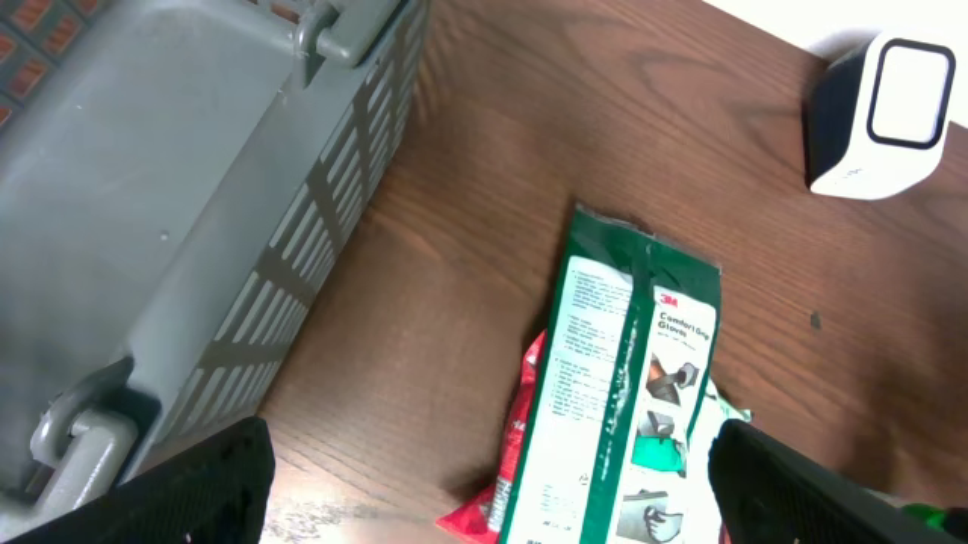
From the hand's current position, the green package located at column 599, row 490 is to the right.
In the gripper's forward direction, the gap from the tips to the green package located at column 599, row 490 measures 162 mm.
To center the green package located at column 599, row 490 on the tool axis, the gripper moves 76 mm right and 205 mm down.
